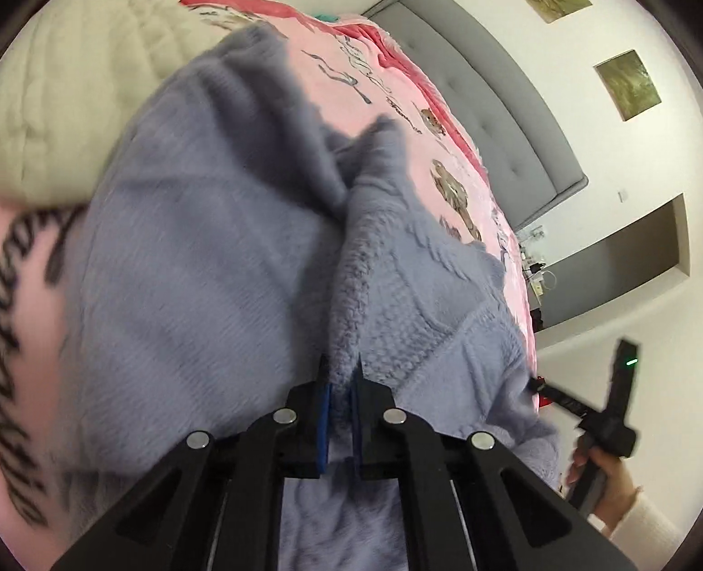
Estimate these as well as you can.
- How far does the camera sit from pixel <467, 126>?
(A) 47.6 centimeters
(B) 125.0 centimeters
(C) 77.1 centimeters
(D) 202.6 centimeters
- (B) 125.0 centimeters
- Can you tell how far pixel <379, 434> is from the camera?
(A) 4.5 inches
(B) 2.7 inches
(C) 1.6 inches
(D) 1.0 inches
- (B) 2.7 inches
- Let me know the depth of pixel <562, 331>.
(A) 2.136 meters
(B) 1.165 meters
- (A) 2.136 meters
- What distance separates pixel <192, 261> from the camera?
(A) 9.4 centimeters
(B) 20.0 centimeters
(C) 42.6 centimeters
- (A) 9.4 centimeters
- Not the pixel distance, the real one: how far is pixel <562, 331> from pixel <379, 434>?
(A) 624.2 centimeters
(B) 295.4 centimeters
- (B) 295.4 centimeters
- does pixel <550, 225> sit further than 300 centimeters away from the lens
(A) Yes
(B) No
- (B) No
